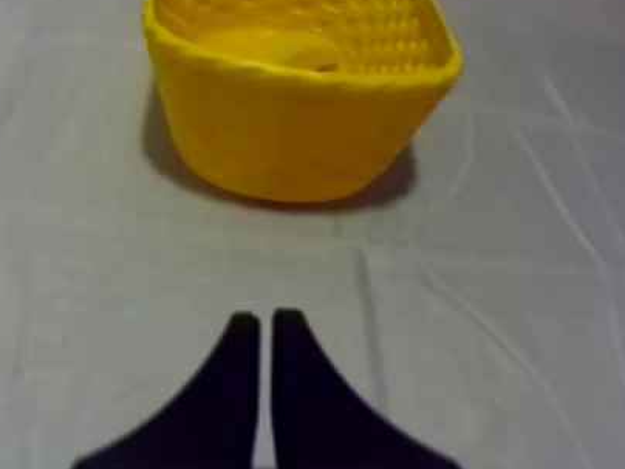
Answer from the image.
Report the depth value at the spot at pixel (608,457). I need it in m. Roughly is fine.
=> 0.30 m
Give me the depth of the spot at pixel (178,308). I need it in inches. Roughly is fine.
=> 12 in
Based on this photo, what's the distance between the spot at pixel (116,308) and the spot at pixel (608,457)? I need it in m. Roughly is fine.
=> 0.29 m
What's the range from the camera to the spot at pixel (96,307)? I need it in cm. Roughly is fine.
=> 29 cm
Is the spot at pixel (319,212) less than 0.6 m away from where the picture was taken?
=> yes
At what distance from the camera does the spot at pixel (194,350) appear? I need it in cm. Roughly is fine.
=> 29 cm
